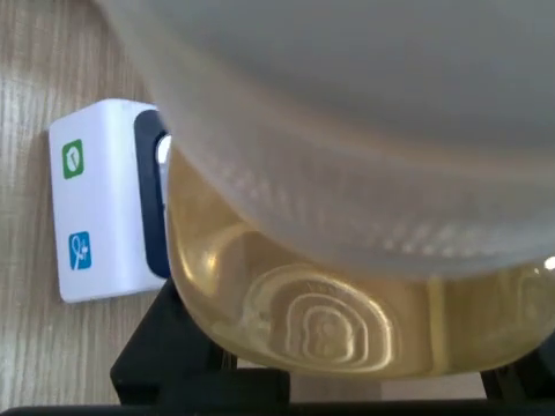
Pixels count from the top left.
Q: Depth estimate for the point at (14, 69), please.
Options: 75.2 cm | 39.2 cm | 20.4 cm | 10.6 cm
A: 20.4 cm
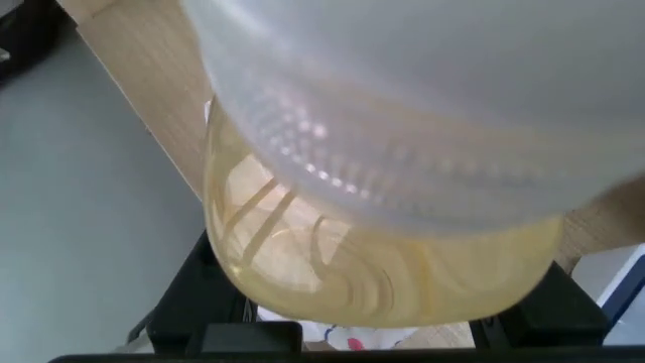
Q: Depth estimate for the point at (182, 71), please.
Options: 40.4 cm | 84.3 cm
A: 40.4 cm
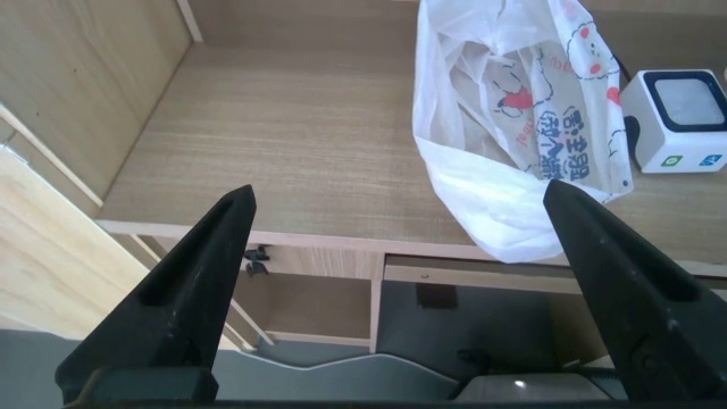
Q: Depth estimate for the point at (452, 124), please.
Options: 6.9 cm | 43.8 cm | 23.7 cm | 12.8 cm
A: 43.8 cm
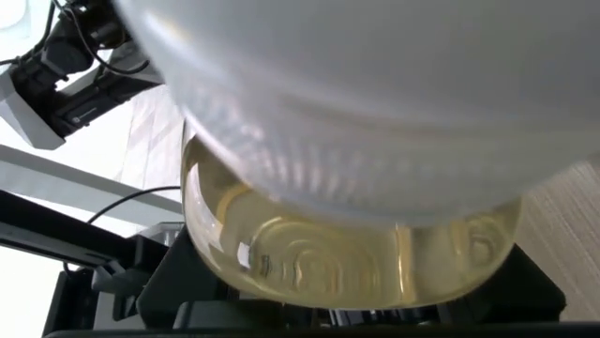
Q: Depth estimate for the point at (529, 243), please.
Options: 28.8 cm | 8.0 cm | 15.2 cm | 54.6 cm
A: 28.8 cm
